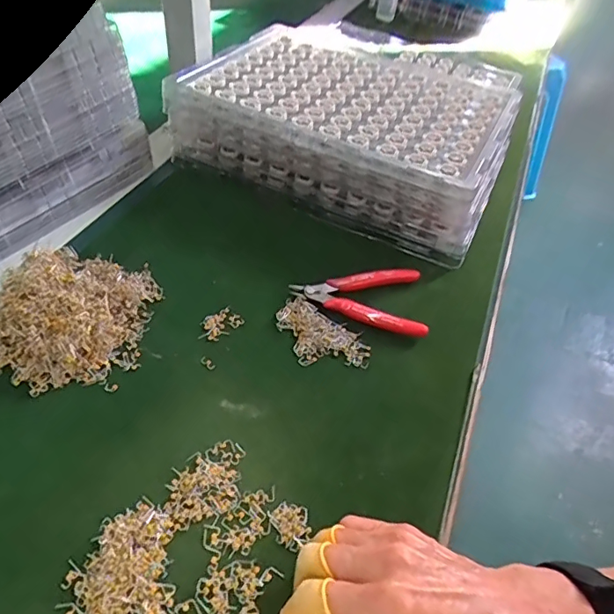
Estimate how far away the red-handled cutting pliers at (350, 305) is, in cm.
47.8
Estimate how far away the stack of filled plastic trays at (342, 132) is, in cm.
61.9
